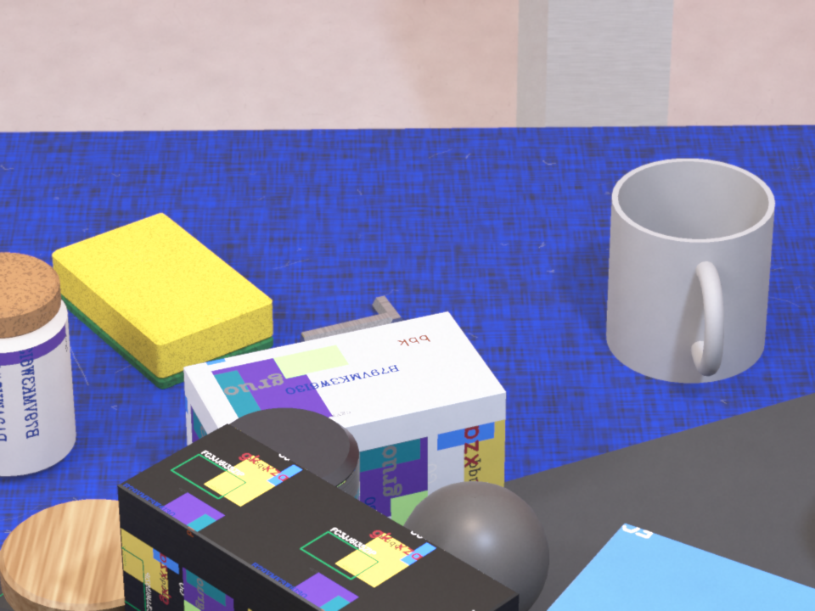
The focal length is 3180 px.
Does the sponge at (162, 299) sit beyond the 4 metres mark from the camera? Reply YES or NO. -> NO
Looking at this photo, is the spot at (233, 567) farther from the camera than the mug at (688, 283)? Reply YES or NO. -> NO
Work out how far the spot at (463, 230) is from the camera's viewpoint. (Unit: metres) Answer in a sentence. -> The distance from the camera to the spot at (463, 230) is 1.75 metres.
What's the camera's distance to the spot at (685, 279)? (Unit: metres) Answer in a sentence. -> The spot at (685, 279) sits 1.59 metres from the camera.
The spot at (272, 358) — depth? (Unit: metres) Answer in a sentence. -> The depth at the spot at (272, 358) is 1.51 metres.
